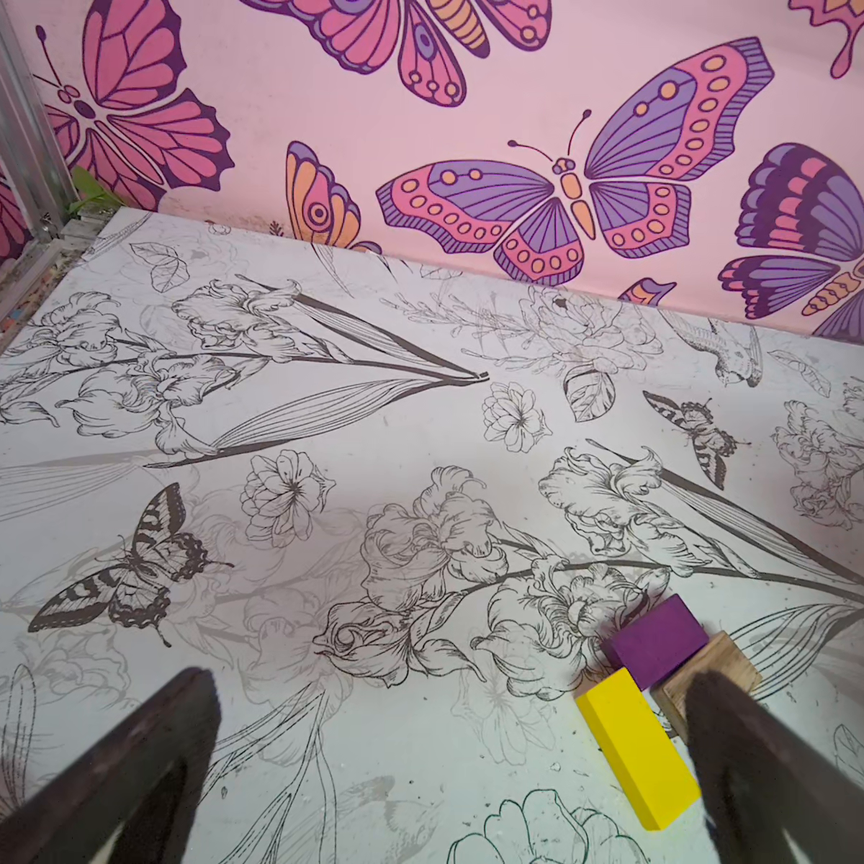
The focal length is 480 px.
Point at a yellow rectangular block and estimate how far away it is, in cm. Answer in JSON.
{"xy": [657, 778], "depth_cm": 23.8}
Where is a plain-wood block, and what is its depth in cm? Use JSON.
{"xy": [671, 700], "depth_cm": 26.4}
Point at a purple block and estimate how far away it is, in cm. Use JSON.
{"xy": [666, 634], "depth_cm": 28.4}
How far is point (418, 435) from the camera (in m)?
0.35
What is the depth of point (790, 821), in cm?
6.7
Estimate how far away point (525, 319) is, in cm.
45.5
